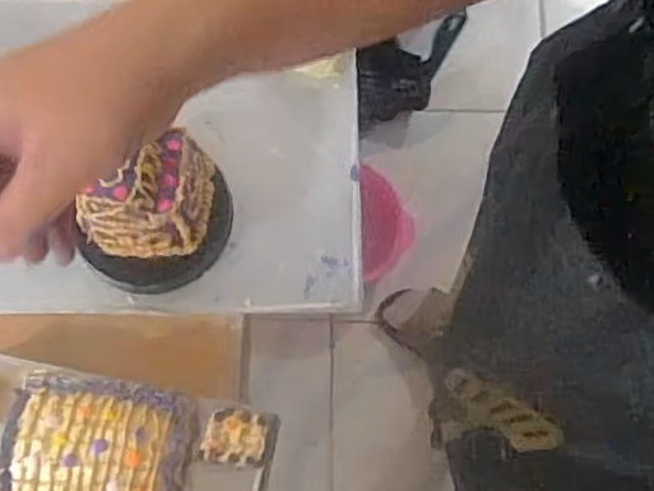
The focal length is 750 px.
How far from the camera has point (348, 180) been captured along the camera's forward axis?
56.1cm

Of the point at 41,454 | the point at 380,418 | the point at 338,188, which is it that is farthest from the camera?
the point at 380,418

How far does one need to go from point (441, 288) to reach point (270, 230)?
0.755 m

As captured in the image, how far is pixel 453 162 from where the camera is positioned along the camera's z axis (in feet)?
4.343

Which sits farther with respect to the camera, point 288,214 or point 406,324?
point 406,324

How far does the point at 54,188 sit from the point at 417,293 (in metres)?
1.017

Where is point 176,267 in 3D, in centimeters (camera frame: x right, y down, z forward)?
(-10.7, 1.5, 52.8)

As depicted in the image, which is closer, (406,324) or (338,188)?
(338,188)

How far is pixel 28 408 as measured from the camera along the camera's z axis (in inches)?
16.49

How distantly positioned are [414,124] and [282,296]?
87.0cm

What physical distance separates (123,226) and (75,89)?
0.660ft

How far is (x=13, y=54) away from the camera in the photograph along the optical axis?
0.285 m

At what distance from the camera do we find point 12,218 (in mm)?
284

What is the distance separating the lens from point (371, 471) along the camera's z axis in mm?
1223

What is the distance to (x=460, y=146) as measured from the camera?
4.387ft

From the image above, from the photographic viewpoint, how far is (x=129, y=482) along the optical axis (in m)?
0.410

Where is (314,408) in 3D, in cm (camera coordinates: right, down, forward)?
(-2.1, 26.7, 122.2)

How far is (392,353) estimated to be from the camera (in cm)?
124.8

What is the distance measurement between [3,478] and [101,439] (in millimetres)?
58

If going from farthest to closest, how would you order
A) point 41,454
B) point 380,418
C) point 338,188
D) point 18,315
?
point 380,418 > point 338,188 > point 18,315 > point 41,454

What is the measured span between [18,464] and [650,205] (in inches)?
13.62

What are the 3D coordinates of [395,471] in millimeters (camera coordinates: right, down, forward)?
(112, 370, 1229)

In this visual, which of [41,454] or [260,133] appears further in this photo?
[260,133]
